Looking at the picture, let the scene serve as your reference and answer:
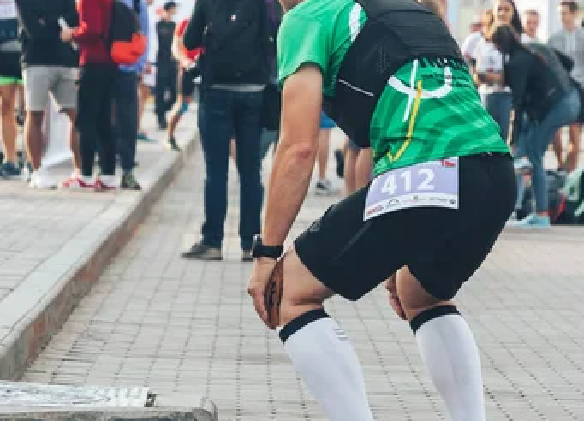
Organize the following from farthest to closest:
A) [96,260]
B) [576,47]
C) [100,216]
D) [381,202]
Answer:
[576,47]
[100,216]
[96,260]
[381,202]

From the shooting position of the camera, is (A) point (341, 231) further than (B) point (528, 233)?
No

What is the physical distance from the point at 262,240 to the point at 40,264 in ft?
16.7

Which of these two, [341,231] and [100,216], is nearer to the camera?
[341,231]

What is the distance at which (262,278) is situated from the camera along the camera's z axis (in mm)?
5644

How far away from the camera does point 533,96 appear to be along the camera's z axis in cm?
1601

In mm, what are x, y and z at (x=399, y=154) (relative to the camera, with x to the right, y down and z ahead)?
(285, -147, 5563)

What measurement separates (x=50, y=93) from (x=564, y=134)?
16884 millimetres

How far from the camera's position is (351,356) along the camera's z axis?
5.67 m

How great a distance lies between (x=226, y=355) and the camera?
8677 millimetres

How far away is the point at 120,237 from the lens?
13.4 m

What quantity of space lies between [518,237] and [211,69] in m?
3.94

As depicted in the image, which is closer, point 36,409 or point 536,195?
point 36,409

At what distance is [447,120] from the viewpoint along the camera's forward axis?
5.59m

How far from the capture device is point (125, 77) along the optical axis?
16.1 m

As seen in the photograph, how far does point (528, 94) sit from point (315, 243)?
1063 cm

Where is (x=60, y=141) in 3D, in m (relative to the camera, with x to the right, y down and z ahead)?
(-1.89, -0.57, 17.29)

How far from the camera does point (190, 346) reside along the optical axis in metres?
8.91

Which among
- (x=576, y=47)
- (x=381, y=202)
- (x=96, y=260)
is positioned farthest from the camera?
(x=576, y=47)

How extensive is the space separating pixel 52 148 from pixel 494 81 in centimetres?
366

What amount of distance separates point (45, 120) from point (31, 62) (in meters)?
1.02

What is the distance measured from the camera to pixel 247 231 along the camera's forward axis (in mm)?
12710

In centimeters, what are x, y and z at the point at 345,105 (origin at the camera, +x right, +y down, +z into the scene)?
(14, -28, 569)
